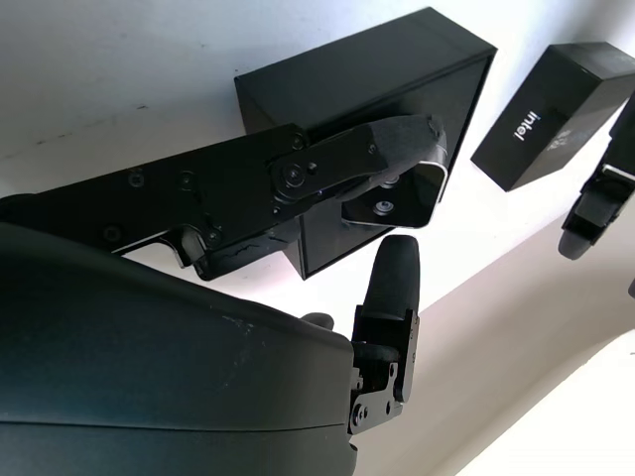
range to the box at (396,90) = 0.125m.
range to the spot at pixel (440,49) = 0.138m.
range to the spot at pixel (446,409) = 0.690m.
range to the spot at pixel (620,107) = 0.272m.
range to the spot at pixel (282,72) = 0.130m.
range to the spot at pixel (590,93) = 0.224m.
